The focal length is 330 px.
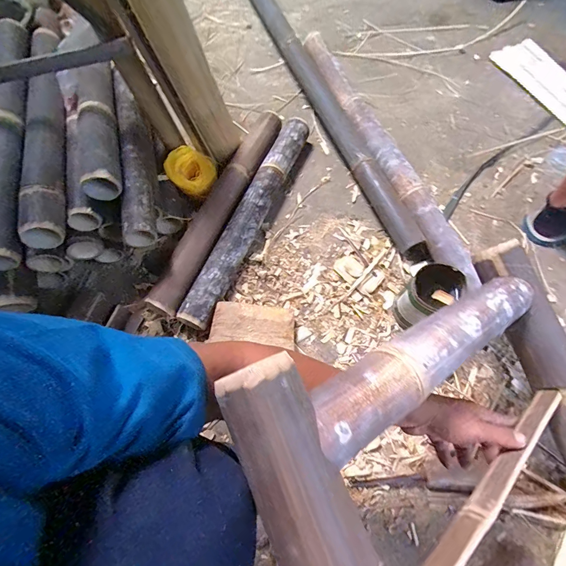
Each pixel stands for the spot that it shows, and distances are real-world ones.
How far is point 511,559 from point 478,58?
1242mm

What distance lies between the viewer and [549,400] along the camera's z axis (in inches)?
18.60

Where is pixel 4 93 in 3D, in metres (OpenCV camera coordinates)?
(-0.562, -0.383, 0.673)

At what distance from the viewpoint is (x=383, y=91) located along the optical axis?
0.947 metres

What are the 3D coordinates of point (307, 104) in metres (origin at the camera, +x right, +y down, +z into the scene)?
(0.070, -0.516, 0.963)

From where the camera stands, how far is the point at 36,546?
204 mm

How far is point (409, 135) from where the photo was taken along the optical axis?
901 mm

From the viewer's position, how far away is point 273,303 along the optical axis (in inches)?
28.61

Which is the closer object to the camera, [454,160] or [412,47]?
[454,160]

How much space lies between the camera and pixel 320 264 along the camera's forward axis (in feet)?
2.524

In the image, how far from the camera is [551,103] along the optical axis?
0.924 metres

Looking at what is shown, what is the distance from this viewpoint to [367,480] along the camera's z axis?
0.580 meters

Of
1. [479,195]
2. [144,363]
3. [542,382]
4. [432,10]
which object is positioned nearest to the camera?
[144,363]

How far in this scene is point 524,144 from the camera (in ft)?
2.841

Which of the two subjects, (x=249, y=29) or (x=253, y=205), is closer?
(x=253, y=205)

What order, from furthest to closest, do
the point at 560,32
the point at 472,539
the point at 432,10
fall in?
the point at 432,10, the point at 560,32, the point at 472,539

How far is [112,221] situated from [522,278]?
74.3cm

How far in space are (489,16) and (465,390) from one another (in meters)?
1.182

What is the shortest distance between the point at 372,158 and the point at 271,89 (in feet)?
1.381

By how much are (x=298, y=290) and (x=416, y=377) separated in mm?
448

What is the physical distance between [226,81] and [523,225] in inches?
35.33

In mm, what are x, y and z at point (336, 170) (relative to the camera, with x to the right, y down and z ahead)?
(138, -293, 871)

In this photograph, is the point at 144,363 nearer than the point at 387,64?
Yes
